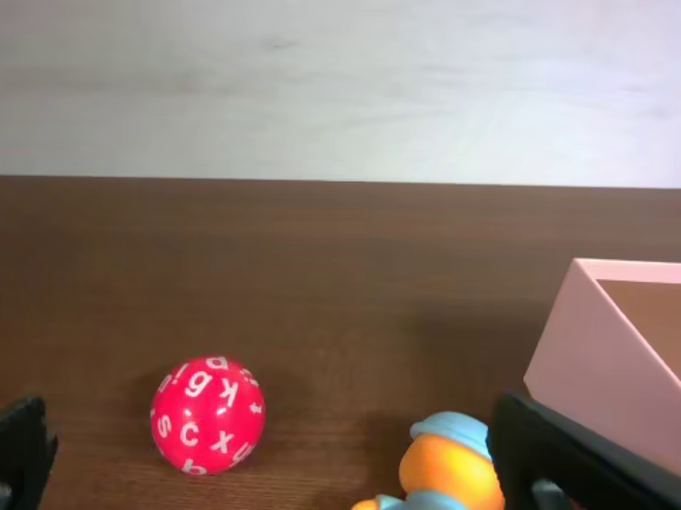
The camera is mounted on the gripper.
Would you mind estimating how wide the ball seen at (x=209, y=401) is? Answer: I'd put it at 2.4 inches.
